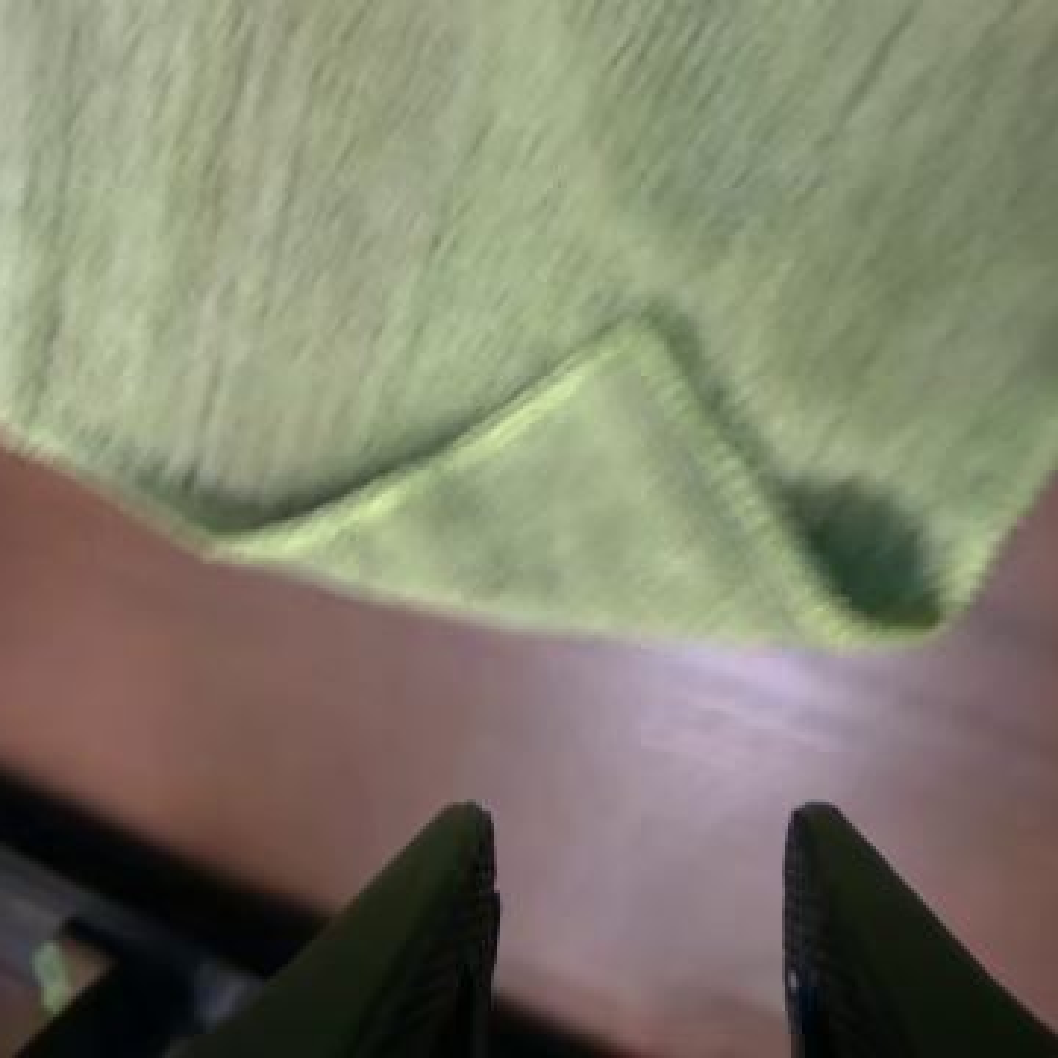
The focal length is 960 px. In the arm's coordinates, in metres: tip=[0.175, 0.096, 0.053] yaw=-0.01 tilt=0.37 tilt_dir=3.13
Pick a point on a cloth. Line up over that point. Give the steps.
Cloth: at (586, 312)
Going straight down, the gripper lands at: (772, 608)
Error right in the image ~ -0.035 m
Error up in the image ~ 0.040 m
Image right, in the arm's axes = (cos(yaw), sin(yaw)) = (cos(-0.01), sin(-0.01)) = (1.000, -0.010)
Image up, in the arm's axes = (-sin(yaw), cos(yaw)) = (0.010, 1.000)
Move = error right * image right + error up * image up = -0.035 * (1.000, -0.010) + 0.040 * (0.010, 1.000) = (-0.035, 0.040) m
Goal = tip + move = (0.175, 0.096) + (-0.035, 0.040) = (0.140, 0.136) m
Distance to move = sqrt((-0.035)**2 + 0.040**2) = 0.053 m
Lined up before the move (within 0.02 m)? 0.053 >= 0.02, so no
